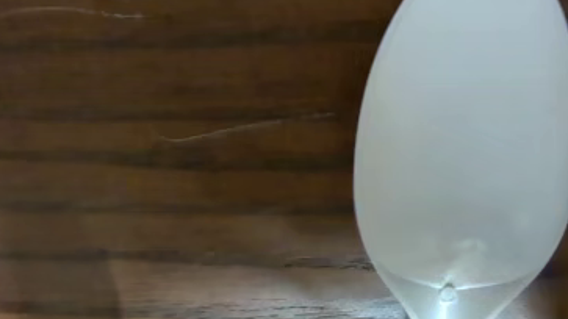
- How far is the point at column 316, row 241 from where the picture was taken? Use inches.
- Depth: 3.8 inches.
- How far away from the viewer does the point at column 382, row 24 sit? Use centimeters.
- 8.7 centimeters from the camera.
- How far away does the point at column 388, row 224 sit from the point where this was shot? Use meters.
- Approximately 0.090 meters.
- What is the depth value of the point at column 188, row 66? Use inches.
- Roughly 3.6 inches from the viewpoint.
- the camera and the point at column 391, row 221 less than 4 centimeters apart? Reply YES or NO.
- NO
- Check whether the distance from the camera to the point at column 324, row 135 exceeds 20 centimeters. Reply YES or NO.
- NO
